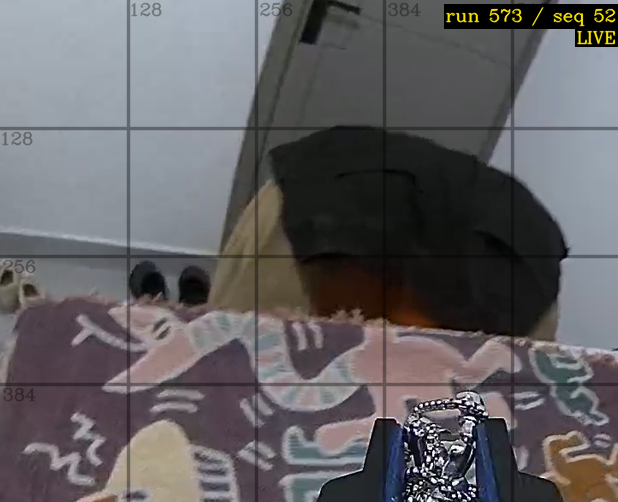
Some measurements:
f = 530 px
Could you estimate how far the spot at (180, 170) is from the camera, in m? 1.73
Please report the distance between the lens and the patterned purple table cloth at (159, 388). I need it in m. 0.47
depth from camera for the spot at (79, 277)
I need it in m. 1.77
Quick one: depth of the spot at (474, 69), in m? 1.70
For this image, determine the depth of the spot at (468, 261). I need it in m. 0.75
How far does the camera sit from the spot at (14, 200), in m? 1.65
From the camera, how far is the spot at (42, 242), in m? 1.74
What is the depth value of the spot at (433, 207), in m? 0.76
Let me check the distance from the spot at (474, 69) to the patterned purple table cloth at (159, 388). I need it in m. 1.60
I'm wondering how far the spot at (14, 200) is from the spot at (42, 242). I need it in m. 0.19
